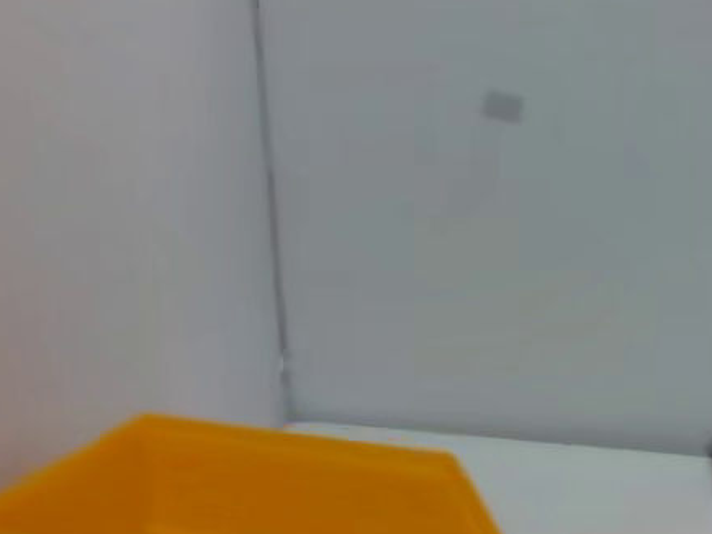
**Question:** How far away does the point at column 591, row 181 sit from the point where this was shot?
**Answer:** 754 mm.

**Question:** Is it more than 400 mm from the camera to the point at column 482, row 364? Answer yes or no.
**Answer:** Yes.

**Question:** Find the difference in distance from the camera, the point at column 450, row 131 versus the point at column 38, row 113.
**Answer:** 152 mm.

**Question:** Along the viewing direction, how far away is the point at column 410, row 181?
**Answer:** 786 mm.

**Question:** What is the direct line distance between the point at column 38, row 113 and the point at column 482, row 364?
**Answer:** 393 mm.

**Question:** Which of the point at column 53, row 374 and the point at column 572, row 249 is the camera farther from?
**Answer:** The point at column 572, row 249.

